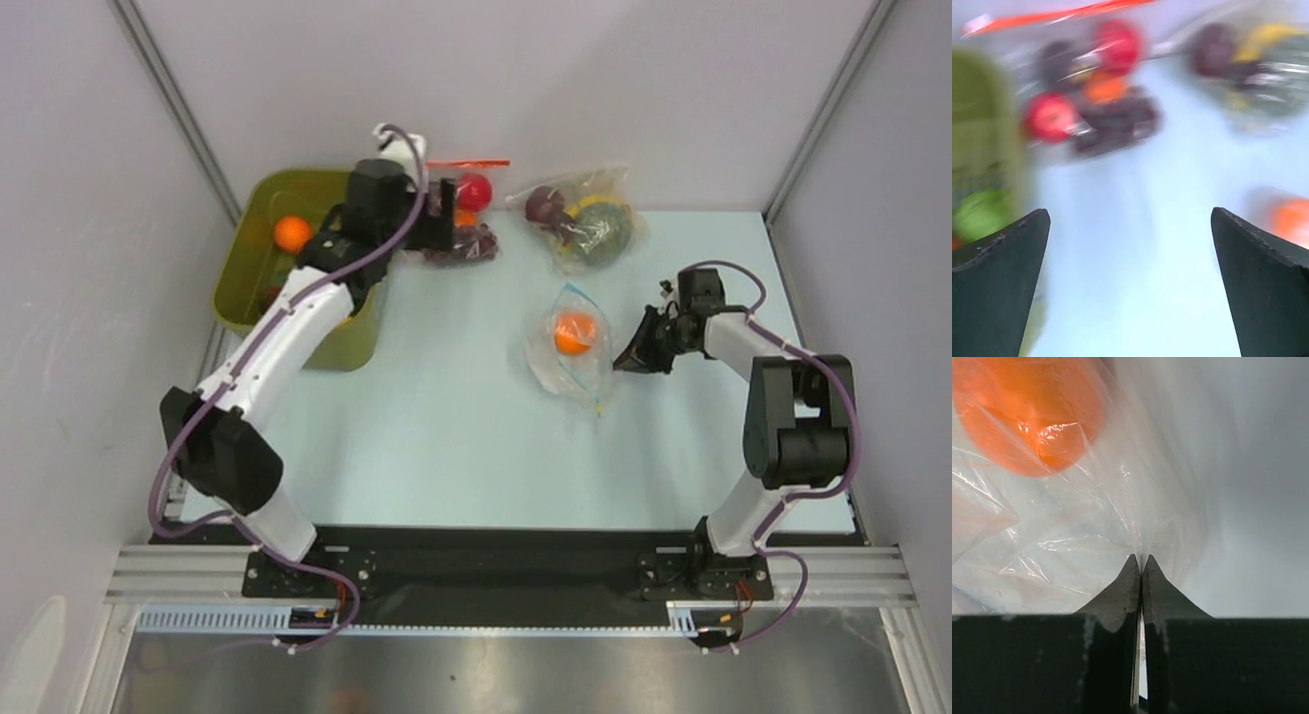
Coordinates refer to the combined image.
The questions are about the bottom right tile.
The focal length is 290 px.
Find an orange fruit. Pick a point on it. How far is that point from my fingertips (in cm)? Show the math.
Where the fingertips would meet: at (1137, 567), depth ≈ 14.9 cm
Orange fruit: at (1025, 414), depth ≈ 15.5 cm
Ahead = object depth - fingertip depth = 15.5 - 14.9 = 0.6 cm
Right of the fingertips ≈ -6.0 cm
Down from the fingertips ≈ -8.1 cm
Total distance = √(ahead² + right² + down²) = √(0.6² + (-6.0)² + (-8.1)²) = 10.1 cm
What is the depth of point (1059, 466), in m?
0.176
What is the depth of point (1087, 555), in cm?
20.7
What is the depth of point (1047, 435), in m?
0.161
